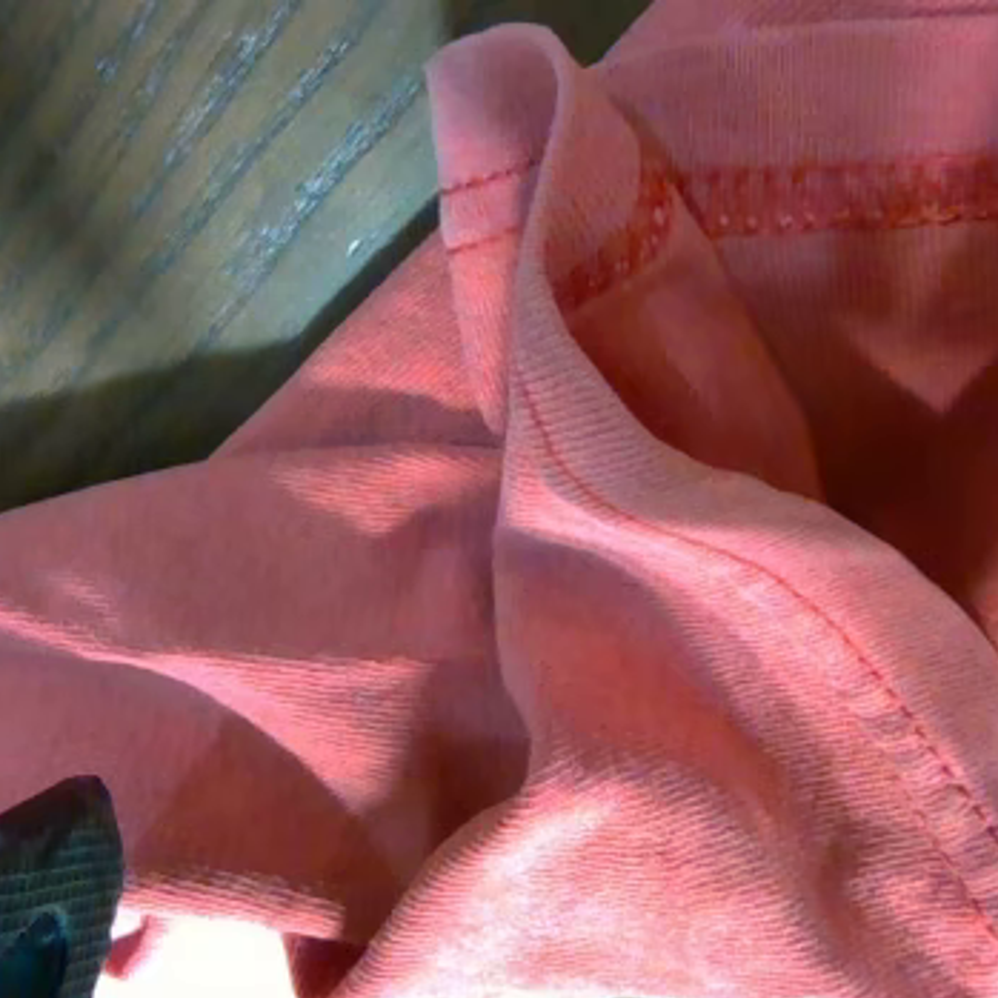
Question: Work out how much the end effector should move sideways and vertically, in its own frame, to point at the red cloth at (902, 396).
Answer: Right by 4.3 cm; up by 3.5 cm

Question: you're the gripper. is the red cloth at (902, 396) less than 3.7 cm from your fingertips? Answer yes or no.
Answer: No

